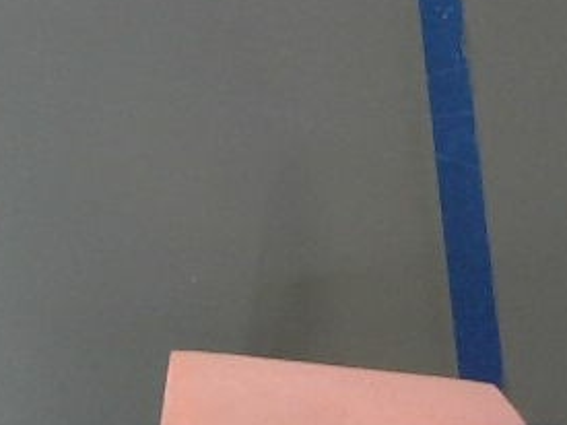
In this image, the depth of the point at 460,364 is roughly 21.8 centimetres.
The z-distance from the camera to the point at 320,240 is 22.0 centimetres.
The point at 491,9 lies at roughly 21.4 centimetres from the camera.
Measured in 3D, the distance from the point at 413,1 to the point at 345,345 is 8.0 centimetres.
